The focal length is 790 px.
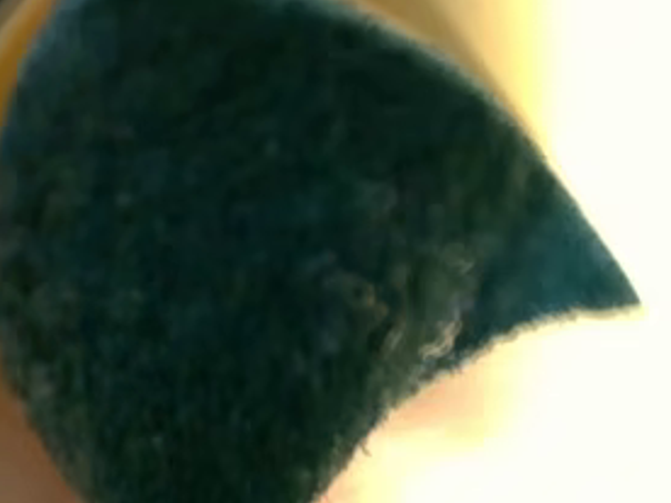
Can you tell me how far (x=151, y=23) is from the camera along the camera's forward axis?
0.269 feet

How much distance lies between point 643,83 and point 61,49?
7.8 cm

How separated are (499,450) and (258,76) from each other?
0.065m

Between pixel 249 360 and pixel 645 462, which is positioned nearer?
pixel 249 360

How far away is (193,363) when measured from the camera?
7.6cm

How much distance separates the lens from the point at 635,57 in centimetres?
11.5

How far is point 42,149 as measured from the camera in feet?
0.269

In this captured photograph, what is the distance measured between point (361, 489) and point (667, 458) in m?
0.049

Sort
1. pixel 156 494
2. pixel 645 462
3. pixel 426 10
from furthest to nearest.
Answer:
pixel 645 462 → pixel 426 10 → pixel 156 494

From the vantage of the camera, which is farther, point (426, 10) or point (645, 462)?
point (645, 462)

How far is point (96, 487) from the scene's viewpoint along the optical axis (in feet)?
0.245

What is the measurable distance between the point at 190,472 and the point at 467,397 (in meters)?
0.050

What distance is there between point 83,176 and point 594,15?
0.233 feet

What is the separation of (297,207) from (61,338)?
28 millimetres

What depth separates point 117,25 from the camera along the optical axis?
0.082 m

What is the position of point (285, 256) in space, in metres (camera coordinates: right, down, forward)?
(-0.005, 0.000, 0.079)

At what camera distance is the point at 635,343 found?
0.123m

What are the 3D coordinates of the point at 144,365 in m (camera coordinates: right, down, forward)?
(-0.019, 0.011, 0.077)

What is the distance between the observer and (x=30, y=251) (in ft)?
0.269

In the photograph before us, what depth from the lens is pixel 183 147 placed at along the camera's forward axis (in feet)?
0.262

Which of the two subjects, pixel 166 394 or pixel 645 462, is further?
pixel 645 462

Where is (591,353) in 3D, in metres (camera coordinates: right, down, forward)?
(0.035, 0.014, 0.120)

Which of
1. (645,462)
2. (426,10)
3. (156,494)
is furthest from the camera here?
(645,462)
